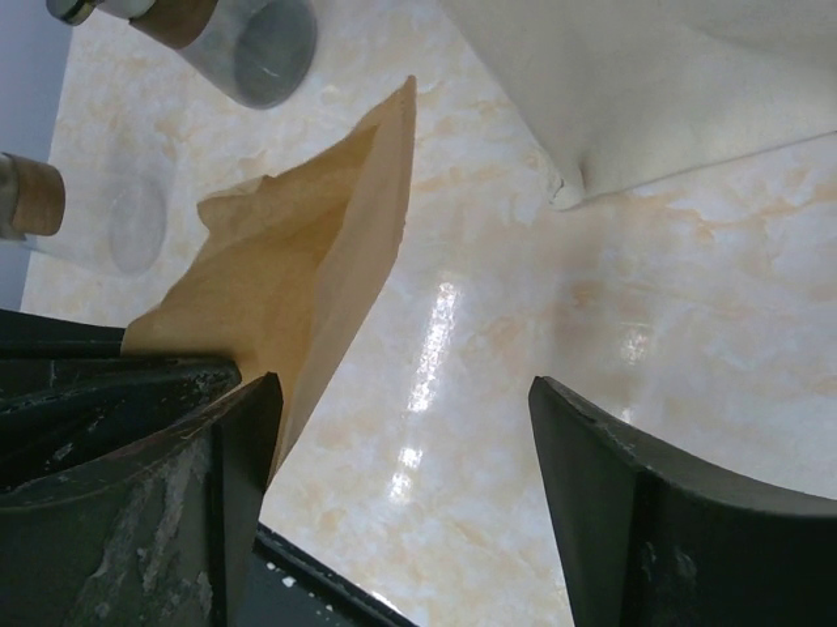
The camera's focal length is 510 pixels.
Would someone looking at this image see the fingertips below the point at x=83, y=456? No
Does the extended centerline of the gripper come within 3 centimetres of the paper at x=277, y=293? No
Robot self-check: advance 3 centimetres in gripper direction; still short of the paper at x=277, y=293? No
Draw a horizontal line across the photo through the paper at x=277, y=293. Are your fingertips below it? Yes
